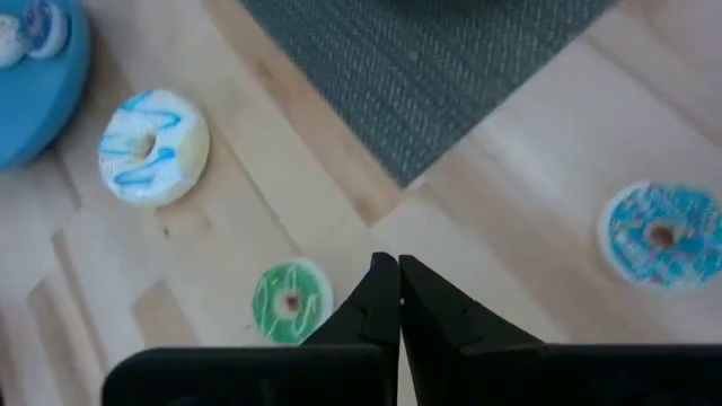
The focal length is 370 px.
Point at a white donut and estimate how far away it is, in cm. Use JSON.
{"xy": [156, 139], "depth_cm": 24.5}
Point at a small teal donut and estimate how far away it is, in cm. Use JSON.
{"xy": [660, 220], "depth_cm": 15.9}
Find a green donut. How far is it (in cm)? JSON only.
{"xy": [295, 293], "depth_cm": 20.7}
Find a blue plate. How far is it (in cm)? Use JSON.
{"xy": [41, 84], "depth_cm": 33.2}
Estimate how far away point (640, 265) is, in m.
0.156
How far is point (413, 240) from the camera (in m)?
0.206
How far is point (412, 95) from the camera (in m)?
0.221
